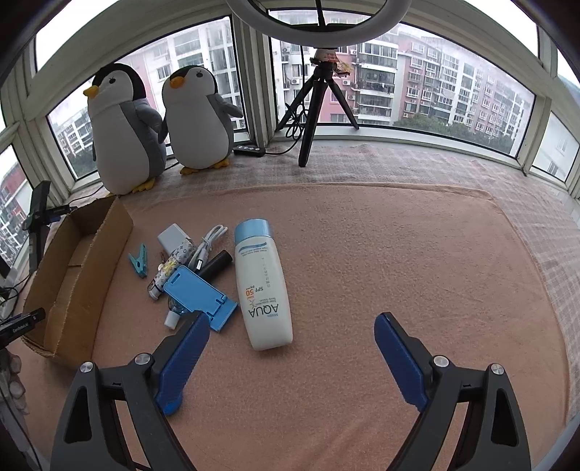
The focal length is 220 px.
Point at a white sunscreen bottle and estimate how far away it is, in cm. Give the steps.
Position in the image: (262, 293)
Endpoints: (237, 288), (284, 279)
Size in the image = sqrt((284 - 237)**2 + (288 - 279)**2) = 48 px
Actual size ~ 4.7 cm
Depth = focal length * actual size / size in the image = 220 * 4.7 / 48 = 21.5 cm
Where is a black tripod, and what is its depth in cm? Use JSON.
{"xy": [321, 79], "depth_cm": 30.5}
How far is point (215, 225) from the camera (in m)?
0.297
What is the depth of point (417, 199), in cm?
31.3
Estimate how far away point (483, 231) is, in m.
0.266
